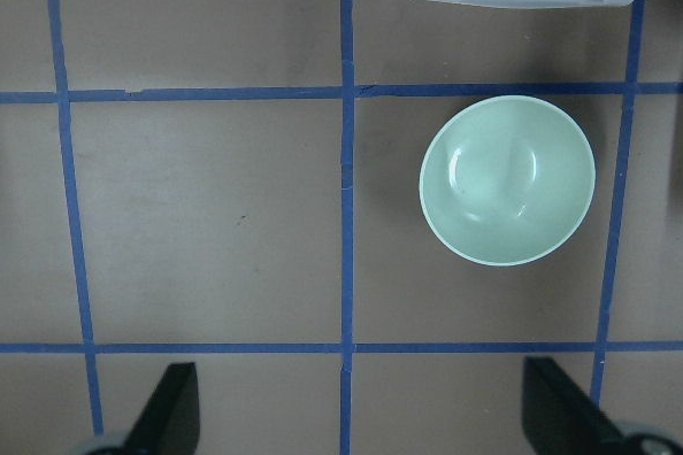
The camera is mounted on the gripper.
What's the image-vertical offset of the green bowl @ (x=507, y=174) from the gripper's line in the wrist camera? up 2.9 cm
Give the along-axis distance from the fingertip plane to the green bowl. 30.3 cm
Which way to the green bowl from the tool tip, left or right? right
